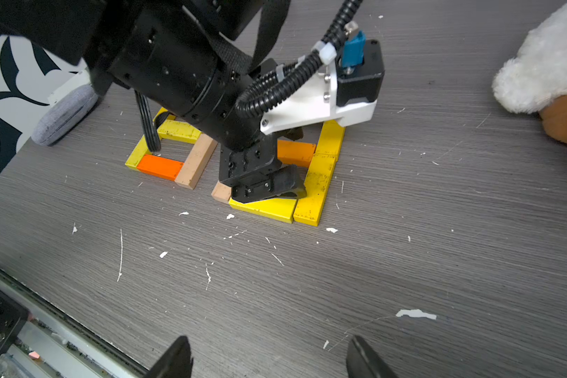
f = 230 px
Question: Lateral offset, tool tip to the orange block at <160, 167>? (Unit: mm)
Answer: 185 mm left.

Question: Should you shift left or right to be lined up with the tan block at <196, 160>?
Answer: Left.

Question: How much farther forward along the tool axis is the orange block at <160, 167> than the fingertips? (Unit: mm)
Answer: 298 mm.

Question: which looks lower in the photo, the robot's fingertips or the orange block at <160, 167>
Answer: The robot's fingertips.

